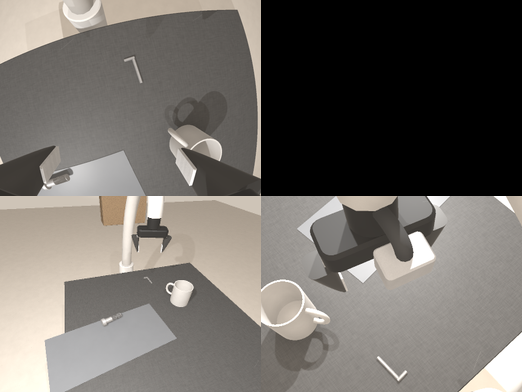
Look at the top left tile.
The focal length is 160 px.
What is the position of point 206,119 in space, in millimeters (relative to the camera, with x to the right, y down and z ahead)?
(187, 54, 351)

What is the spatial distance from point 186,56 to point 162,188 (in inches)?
13.46

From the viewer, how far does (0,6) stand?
0.793 meters

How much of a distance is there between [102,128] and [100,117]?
0.082 feet

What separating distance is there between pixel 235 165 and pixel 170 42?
41.2 cm

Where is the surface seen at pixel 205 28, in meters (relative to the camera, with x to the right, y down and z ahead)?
(0.186, -0.167, 0.326)

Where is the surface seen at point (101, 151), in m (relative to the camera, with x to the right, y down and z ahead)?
(-0.066, 0.125, 0.344)

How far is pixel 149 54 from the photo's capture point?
1.069ft

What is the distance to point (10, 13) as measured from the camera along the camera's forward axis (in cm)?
81.2

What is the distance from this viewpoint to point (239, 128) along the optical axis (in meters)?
0.362

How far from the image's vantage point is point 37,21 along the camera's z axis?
0.843m

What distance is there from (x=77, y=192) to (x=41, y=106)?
25.0 cm

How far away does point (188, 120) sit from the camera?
13.69 inches

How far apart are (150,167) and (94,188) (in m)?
0.158

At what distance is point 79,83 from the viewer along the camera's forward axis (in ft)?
1.063

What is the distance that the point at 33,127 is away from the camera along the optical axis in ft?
1.077

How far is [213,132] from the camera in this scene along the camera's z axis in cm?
35.6
